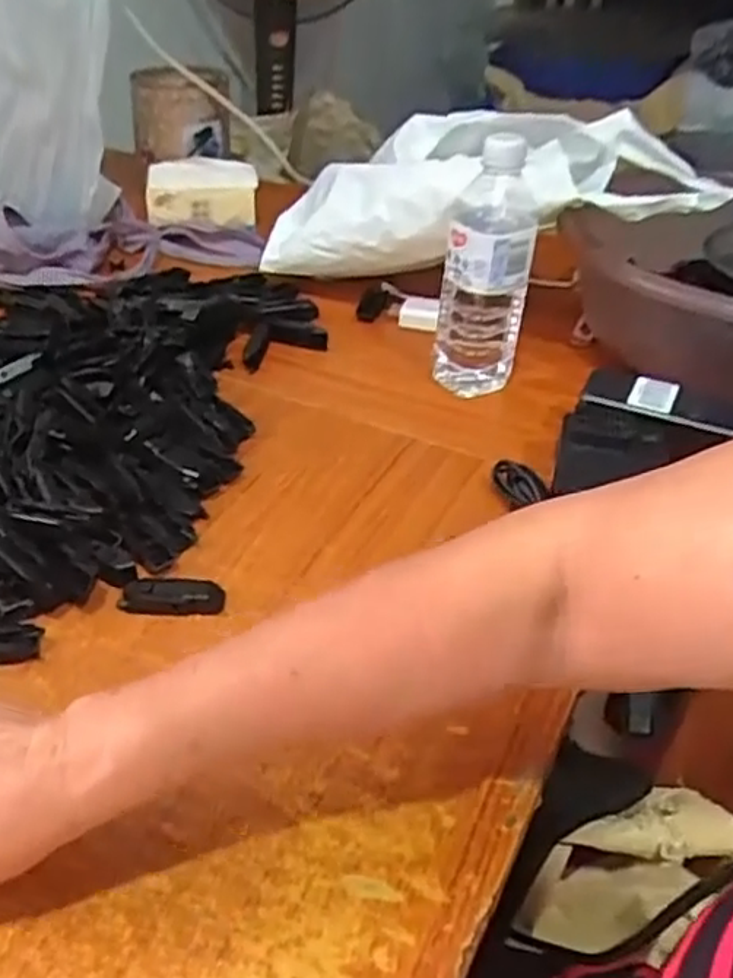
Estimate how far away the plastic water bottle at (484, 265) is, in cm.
70.0
